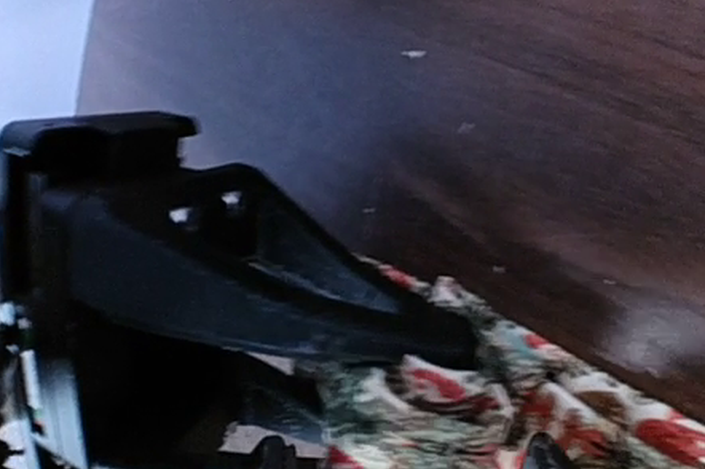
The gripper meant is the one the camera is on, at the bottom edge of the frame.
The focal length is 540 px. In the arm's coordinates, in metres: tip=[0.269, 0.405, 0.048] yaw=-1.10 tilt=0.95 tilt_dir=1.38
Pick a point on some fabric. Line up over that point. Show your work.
Fabric: pixel (426, 439)
Spot straight below the gripper: (464, 438)
Gap right in the picture: about -0.002 m
Gap up in the picture: about 0.002 m
Picture right, in the arm's axes = (cos(yaw), sin(yaw)) = (cos(-1.10), sin(-1.10)) = (0.454, -0.891)
Picture up, in the arm's axes = (-sin(yaw), cos(yaw)) = (0.891, 0.454)
Move = gap right * picture right + gap up * picture up = -0.002 * (0.454, -0.891) + 0.002 * (0.891, 0.454) = (0.001, 0.003) m
Goal = tip + move = (0.269, 0.405) + (0.001, 0.003) = (0.270, 0.408) m
Distance to move = sqrt(0.001^2 + 0.003^2) = 0.003 m
Lined up before moving (within 0.02 m)? 0.003 < 0.02, so yes
